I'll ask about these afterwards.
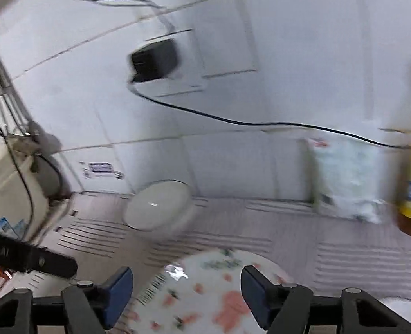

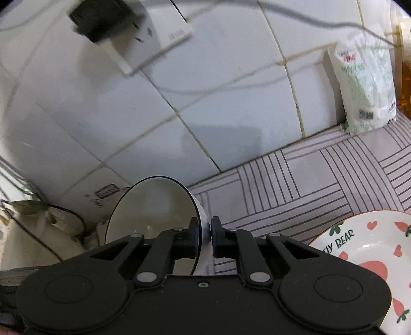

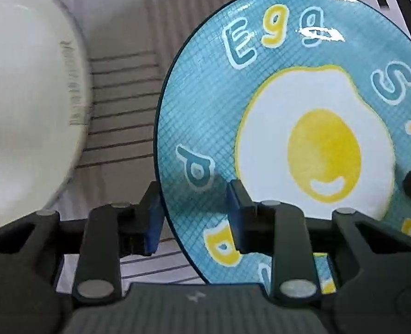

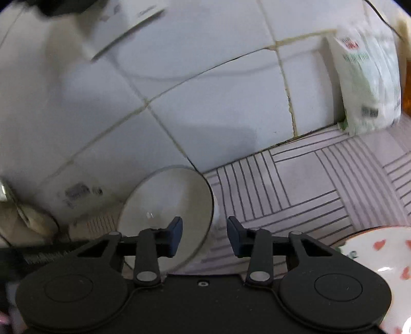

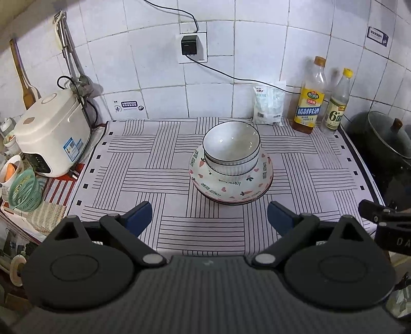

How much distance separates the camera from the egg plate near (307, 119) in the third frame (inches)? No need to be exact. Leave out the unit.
7
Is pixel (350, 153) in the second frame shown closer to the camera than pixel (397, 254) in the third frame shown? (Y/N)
N
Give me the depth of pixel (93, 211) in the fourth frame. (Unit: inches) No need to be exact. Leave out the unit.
14
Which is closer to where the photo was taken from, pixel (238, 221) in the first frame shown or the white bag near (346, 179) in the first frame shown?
white bag near (346, 179) in the first frame shown
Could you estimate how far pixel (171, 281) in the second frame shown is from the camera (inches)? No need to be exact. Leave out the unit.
2
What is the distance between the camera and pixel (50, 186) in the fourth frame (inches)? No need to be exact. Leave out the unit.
11
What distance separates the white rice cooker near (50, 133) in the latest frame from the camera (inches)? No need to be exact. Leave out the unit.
15
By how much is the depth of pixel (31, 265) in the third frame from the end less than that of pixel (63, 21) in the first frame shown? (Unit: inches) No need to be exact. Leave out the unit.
14
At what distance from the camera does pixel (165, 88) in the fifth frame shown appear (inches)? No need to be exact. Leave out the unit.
23
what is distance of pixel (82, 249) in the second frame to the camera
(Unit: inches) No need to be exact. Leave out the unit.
15
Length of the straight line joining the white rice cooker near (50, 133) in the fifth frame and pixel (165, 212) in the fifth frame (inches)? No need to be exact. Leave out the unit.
15
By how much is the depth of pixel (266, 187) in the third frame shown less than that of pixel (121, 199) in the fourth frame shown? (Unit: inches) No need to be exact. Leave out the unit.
6
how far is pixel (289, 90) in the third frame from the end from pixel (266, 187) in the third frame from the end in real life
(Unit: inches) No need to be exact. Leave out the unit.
2
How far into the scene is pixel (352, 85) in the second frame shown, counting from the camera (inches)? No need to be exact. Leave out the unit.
7
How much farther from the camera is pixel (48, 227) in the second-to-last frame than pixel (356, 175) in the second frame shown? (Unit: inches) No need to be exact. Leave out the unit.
5
